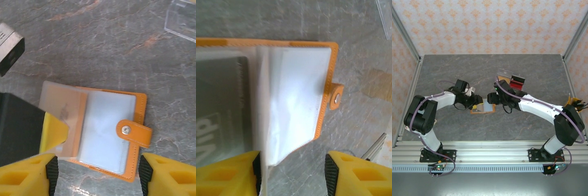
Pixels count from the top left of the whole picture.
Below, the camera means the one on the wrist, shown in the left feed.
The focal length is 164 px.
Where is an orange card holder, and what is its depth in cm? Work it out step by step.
Location: (106, 125)
Endpoints: (89, 168), (99, 89)
Span in pixels = √((99 − 89)² + (168 − 89)²) = 80 px
True span ≈ 10.3 cm
Depth = focal length × true span / span in pixels = 164 × 10.3 / 80 = 21.1 cm
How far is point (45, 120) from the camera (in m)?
0.141
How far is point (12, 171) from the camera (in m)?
0.070
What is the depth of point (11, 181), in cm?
7.1
